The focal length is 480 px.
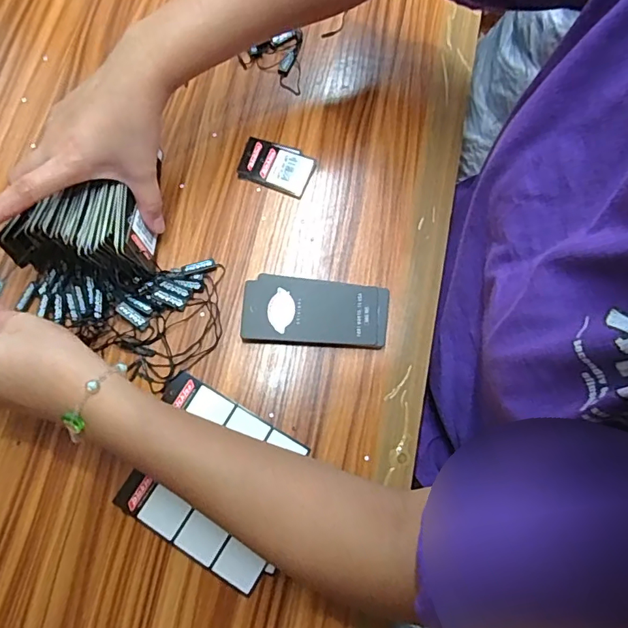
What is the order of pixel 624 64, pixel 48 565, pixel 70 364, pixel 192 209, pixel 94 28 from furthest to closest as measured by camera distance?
1. pixel 94 28
2. pixel 192 209
3. pixel 48 565
4. pixel 70 364
5. pixel 624 64

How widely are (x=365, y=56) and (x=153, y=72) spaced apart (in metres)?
0.228

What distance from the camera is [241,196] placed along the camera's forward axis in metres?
0.422

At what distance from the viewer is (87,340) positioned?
0.384 m

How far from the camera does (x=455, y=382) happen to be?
0.382 metres

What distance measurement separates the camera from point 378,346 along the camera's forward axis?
381mm

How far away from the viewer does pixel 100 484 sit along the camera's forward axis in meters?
0.356

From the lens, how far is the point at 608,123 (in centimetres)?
24.7

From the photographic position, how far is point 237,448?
29.1 centimetres

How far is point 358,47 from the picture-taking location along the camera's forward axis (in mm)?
469

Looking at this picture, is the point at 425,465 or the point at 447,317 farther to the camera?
the point at 425,465

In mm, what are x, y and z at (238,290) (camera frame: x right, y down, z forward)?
(-63, -19, 399)

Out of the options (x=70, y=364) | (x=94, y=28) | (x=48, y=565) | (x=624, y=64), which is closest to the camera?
(x=624, y=64)

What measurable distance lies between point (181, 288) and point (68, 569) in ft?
0.719

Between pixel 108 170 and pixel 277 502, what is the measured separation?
260 millimetres

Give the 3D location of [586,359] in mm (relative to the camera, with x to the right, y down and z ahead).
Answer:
(126, 21, 221)

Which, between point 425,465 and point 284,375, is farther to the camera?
point 425,465

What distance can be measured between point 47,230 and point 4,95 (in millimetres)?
199

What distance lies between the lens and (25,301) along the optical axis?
38.9cm

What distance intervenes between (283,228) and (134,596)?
30.3 cm

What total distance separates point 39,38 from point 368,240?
380mm

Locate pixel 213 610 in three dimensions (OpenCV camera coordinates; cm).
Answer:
(-7.0, 20.7, 33.4)

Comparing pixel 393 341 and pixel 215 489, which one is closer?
pixel 215 489
